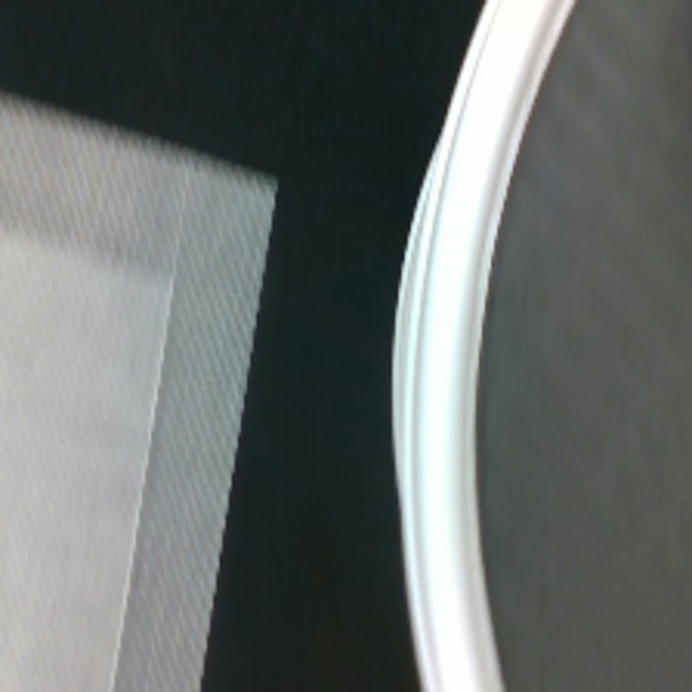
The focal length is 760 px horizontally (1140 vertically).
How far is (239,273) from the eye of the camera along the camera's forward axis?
37.2 cm

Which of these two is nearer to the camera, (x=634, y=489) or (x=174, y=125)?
(x=634, y=489)

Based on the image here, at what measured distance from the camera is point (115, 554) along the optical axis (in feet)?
1.227

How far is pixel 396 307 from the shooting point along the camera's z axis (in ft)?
1.207

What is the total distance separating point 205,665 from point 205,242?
0.138 m

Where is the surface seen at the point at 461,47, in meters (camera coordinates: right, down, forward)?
(0.051, -0.096, 0.367)

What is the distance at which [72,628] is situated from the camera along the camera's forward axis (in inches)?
14.75

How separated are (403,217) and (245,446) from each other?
107 millimetres

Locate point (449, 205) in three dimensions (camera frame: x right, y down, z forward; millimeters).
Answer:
(23, -23, 188)

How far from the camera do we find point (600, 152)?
0.194m

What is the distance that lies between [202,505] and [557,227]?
23.1cm

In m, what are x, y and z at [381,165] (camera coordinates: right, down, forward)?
(0.012, -0.059, 0.369)

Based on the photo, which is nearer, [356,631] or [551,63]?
[551,63]

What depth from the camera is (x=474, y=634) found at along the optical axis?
19.3cm

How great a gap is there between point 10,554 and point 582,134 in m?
0.308

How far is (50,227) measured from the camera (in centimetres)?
37.5

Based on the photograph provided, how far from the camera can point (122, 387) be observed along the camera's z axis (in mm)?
374

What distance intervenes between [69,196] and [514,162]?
25.7cm

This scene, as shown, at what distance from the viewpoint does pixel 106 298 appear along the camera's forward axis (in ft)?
1.228

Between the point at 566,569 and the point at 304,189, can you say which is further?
the point at 304,189

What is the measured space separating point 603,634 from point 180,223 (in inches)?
9.70
